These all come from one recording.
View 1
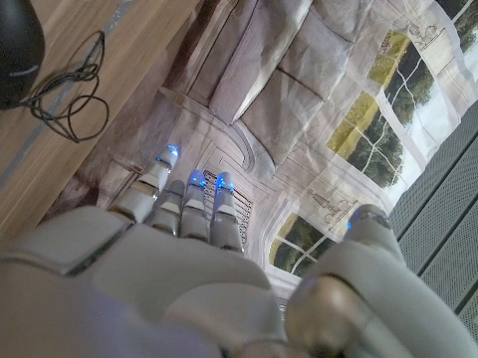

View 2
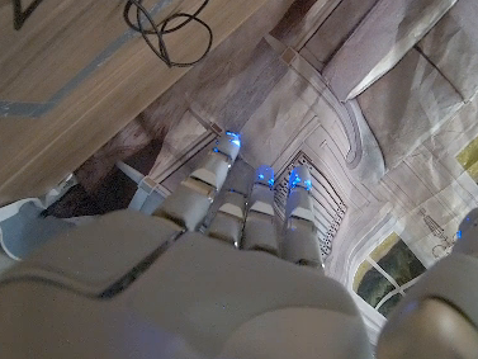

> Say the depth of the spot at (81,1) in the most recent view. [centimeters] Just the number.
23.2
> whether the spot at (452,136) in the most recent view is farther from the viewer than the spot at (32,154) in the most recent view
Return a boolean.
True
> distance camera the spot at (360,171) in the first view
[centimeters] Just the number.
62.6
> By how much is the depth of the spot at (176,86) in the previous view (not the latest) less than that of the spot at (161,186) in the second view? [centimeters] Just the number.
8.8
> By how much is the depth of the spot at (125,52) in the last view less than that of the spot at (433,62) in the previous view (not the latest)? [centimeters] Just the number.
35.7
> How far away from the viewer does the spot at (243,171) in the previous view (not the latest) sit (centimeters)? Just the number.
58.9
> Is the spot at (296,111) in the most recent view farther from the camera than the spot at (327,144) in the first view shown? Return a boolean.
False
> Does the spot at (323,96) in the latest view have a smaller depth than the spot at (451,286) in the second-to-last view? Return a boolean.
True
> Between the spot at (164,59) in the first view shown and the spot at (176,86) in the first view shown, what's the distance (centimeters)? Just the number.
6.4
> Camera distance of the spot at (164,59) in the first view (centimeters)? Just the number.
50.4
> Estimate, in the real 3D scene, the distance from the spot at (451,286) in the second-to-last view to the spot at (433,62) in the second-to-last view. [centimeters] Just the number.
111.5
